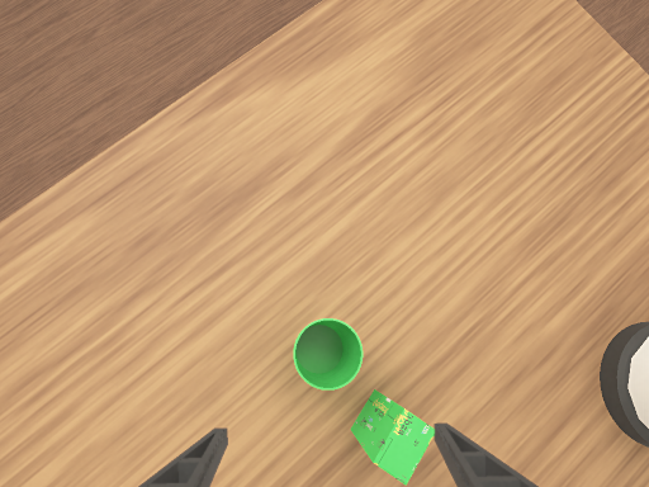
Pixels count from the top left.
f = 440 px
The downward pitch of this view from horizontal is 78°.
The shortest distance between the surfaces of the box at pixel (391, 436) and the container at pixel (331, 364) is 2.8 centimetres.
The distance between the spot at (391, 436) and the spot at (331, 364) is 8.2 centimetres.
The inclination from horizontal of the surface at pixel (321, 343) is 0°.
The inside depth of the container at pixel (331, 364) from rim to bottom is 6.0 centimetres.
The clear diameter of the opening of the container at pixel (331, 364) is 3.6 centimetres.
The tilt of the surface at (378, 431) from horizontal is 90°.
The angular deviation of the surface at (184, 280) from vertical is 90°.
